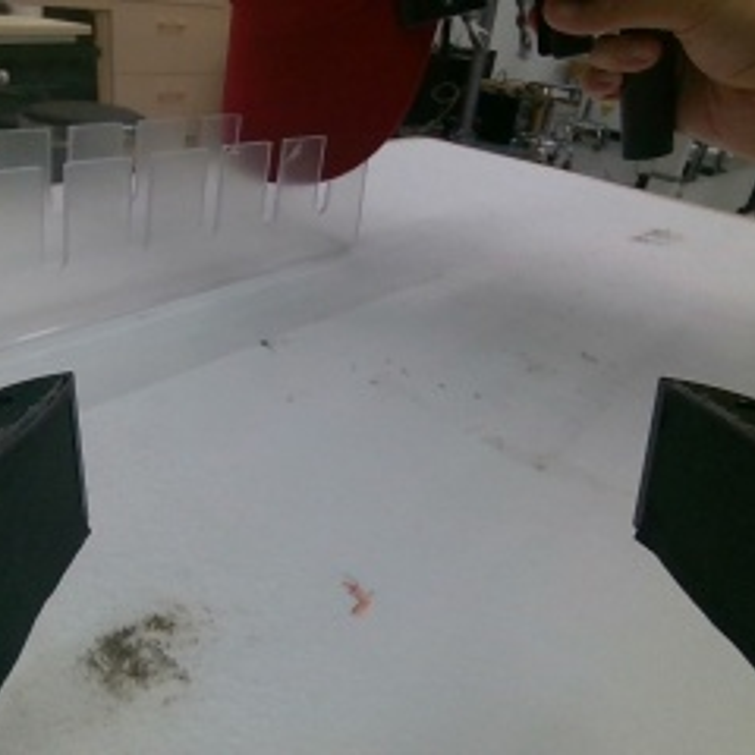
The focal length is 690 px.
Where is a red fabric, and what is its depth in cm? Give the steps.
Location: (328, 61)
Endpoints: (224, 88), (416, 88)
Span in pixels = 416 - 224 = 192 px
True span ≈ 9.9 cm
Depth = focal length * true span / span in pixels = 690 * 9.9 / 192 = 35.6 cm
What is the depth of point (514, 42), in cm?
366.1
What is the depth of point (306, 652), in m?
0.160
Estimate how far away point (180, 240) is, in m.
0.305
